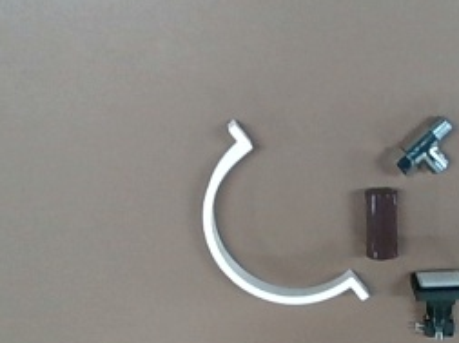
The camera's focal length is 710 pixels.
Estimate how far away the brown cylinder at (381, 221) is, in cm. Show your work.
Real size: about 6.4 cm
Opposite edges: (381, 187), (381, 258)
Apparent size = 258 - 187 = 71 px
Depth = focal length * real size / apparent size = 710 * 6.4 / 71 = 64.0 cm
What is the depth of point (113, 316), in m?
0.670
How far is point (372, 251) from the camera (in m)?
0.630
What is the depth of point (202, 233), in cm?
65.0
